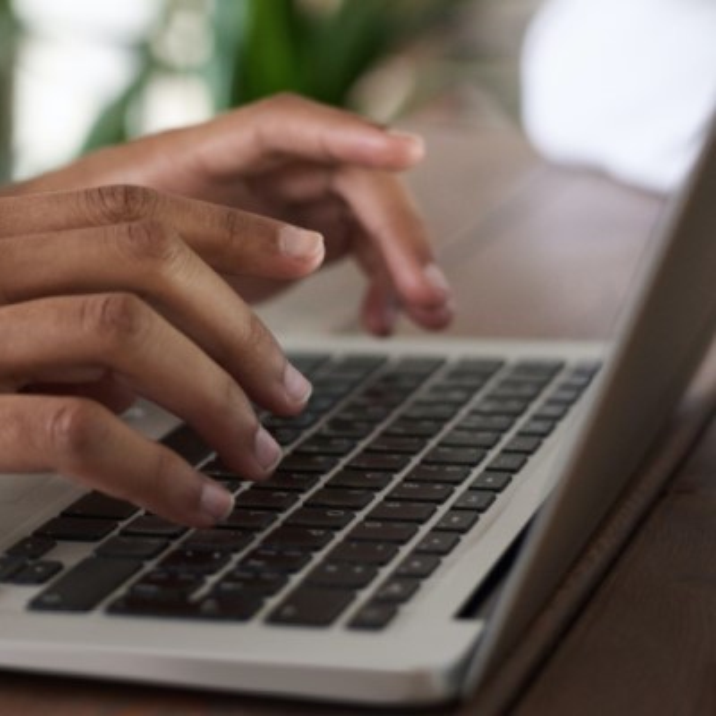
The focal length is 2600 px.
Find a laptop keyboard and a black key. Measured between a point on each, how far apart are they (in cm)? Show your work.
Laptop keyboard: pixel (317, 500), depth: about 72.2 cm
Black key: pixel (85, 584), depth: about 65.7 cm
Offset across the image: about 6.5 cm
Depth offset = 72.2 - 65.7 = 6.5 cm
Straight-line distance = sqrt(offset across the image^2 + depth offset^2) = sqrt(6.5^2 + 6.5^2) = 9.2 cm
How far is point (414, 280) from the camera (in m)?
0.95
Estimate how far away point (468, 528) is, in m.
0.69
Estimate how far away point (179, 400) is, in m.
0.69
